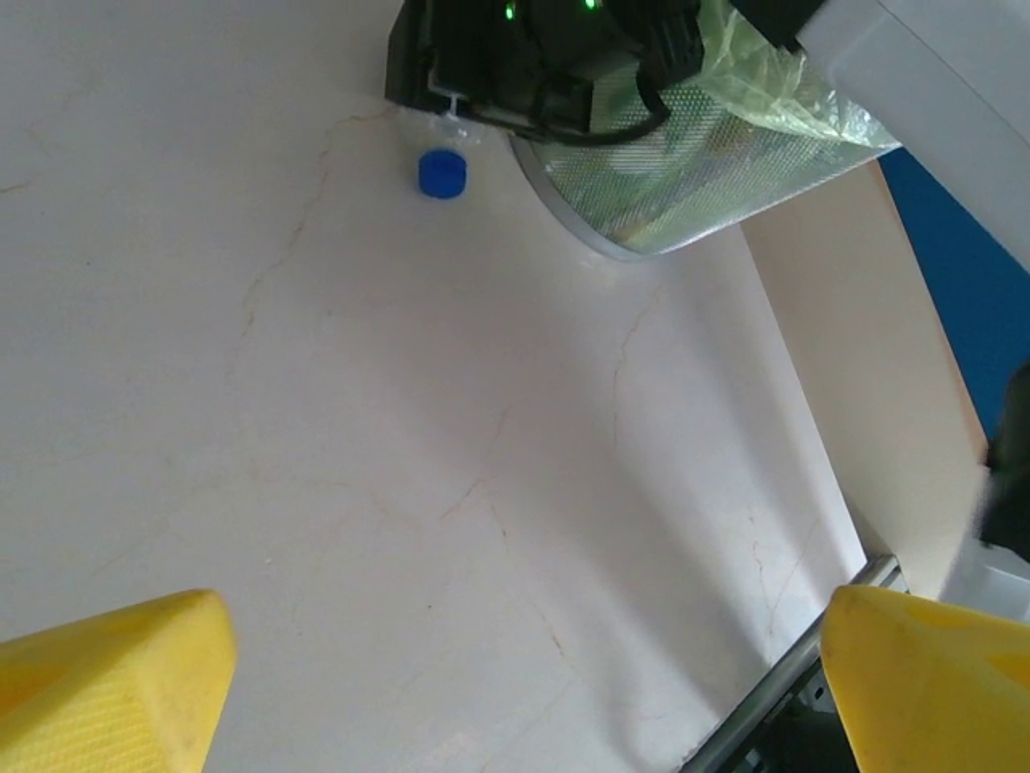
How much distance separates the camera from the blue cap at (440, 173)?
407 millimeters

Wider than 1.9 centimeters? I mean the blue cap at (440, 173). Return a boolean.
True

